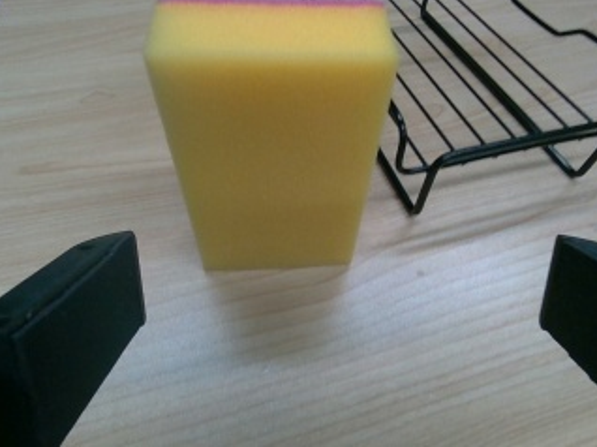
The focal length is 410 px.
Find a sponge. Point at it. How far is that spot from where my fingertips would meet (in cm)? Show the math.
Where the fingertips would meet: pixel (335, 249), depth ≈ 11.4 cm
Sponge: pixel (271, 66), depth ≈ 11.0 cm
Ahead = object depth − fingertip depth = 11.0 − 11.4 = -0.4 cm
Right of the fingertips ≈ -1.8 cm
Down from the fingertips ≈ -5.0 cm
Straight-line distance = √(ahead² + right² + down²) = √((-0.4)² + (-1.8)² + (-5.0)²) = 5.3 cm
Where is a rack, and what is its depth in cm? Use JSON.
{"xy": [500, 113], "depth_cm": 27.3}
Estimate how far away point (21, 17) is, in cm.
31.3
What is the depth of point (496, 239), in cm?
21.0
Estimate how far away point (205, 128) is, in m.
0.124
